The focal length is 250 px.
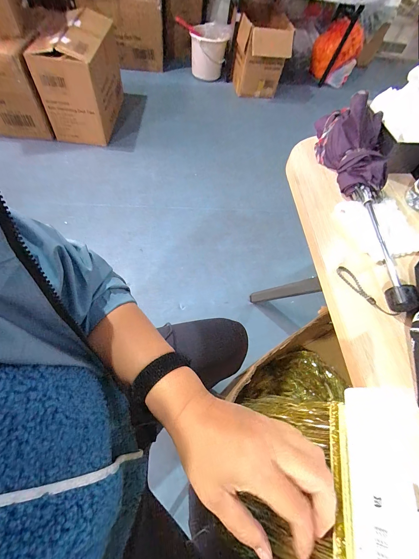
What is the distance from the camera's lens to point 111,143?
65.49 inches

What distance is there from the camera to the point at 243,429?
0.219 m

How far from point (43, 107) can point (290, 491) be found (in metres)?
2.367

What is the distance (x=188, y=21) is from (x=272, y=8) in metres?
0.664

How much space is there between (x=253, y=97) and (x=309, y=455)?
8.316ft

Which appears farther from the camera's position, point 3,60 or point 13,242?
point 3,60

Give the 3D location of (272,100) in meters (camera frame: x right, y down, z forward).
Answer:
(0.520, -1.505, 2.124)

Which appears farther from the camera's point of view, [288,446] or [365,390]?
[365,390]

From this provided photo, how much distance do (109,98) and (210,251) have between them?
3.859 ft

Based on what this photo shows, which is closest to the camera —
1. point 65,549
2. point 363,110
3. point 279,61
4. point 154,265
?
point 65,549

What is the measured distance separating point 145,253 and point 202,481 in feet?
3.840

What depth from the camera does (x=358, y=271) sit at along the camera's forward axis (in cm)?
42.7

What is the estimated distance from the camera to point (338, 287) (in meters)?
0.421

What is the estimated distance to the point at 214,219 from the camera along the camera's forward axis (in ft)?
4.801

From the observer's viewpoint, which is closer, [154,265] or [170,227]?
[154,265]

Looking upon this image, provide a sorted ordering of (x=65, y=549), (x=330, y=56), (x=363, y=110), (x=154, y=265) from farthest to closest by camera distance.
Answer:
(x=330, y=56) → (x=154, y=265) → (x=363, y=110) → (x=65, y=549)

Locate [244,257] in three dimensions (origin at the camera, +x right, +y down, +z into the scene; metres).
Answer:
(0.178, -0.118, 1.325)

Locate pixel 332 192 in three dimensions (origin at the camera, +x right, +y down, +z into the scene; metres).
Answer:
(0.250, -0.179, 0.528)

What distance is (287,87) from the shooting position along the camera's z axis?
7.429ft

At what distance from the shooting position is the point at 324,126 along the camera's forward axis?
0.569 meters

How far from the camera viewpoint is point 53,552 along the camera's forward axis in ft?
0.488

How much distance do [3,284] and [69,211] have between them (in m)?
1.526

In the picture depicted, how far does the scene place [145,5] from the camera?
5.554 feet
